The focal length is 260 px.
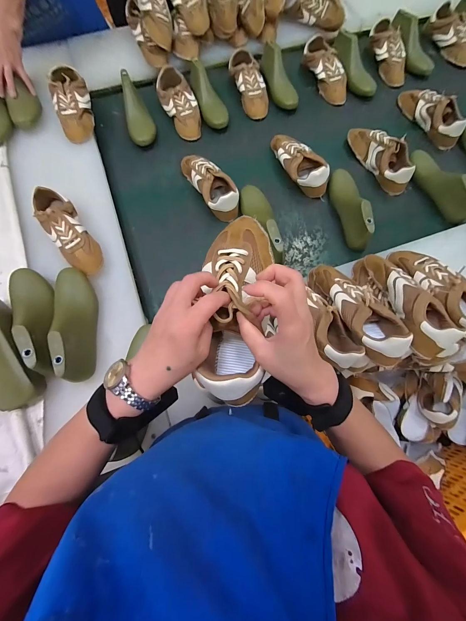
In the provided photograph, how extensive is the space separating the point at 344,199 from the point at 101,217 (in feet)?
2.071

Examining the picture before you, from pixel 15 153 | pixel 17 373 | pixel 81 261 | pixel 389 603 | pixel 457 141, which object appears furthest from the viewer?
pixel 457 141

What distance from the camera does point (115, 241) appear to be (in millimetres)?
631

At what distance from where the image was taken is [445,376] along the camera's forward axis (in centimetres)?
69.4

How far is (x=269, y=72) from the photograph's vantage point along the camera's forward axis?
84.5cm

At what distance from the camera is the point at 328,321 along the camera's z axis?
1.482 feet

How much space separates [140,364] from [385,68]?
1263mm

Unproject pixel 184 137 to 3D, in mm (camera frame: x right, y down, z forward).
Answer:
(-154, -550, 815)

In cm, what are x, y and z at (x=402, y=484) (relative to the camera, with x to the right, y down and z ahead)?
(17.1, 17.7, 26.0)

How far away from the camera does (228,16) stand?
80.6 cm

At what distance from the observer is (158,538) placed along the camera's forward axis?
0.170 metres

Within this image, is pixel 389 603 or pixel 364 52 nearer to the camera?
pixel 389 603

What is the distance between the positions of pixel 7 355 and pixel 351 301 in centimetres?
66.7

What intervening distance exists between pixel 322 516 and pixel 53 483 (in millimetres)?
248

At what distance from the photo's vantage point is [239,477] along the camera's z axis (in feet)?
0.701

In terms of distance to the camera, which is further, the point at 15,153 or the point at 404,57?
the point at 404,57

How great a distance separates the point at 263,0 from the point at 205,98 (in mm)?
382

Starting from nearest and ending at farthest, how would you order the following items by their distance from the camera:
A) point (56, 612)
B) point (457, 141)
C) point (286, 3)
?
point (56, 612) → point (457, 141) → point (286, 3)

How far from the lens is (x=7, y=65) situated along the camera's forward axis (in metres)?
0.706

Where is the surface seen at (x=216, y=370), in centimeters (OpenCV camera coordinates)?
(-2.1, 7.7, 32.9)

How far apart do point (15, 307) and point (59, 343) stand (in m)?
0.159

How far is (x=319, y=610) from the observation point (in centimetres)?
13.5

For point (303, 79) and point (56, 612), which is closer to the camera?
point (56, 612)
